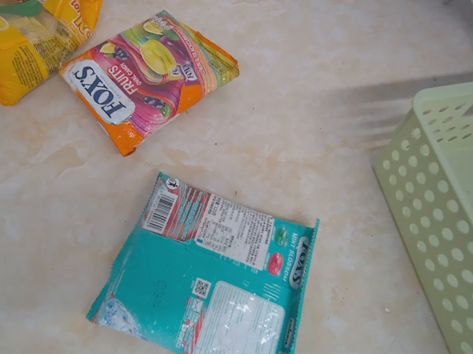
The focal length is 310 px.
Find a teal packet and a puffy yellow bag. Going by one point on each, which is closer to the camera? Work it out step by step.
Teal packet: at (203, 291), depth ≈ 25.1 cm
Puffy yellow bag: at (6, 16), depth ≈ 31.8 cm
Comparison: 25.1 < 31.8
Answer: teal packet
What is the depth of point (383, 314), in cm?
26.2
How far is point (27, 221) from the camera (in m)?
0.29
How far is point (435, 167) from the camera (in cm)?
22.8
